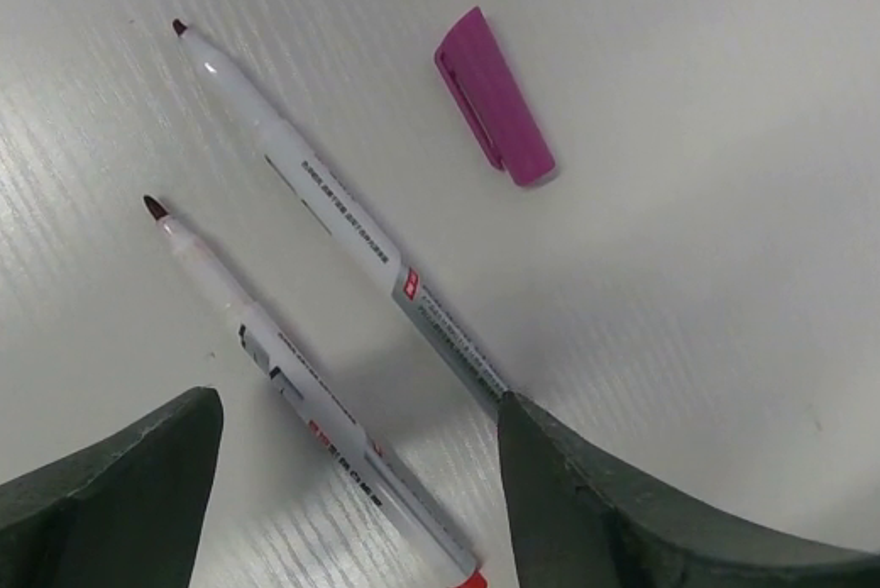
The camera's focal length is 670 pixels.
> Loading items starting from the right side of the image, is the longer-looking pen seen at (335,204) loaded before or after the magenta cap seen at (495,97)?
after
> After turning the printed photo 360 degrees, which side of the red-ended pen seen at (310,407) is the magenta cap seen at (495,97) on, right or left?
right
